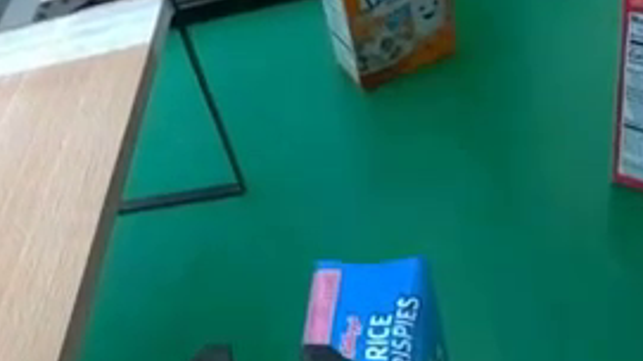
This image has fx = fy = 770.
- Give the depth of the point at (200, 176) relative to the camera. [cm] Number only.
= 51.7
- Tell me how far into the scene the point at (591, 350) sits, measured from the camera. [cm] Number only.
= 36.7
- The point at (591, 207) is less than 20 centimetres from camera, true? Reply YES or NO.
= NO.
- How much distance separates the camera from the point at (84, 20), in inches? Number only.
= 15.6
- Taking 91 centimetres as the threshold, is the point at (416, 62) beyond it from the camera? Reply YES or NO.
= NO.
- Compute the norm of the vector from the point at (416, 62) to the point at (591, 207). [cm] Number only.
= 16.7
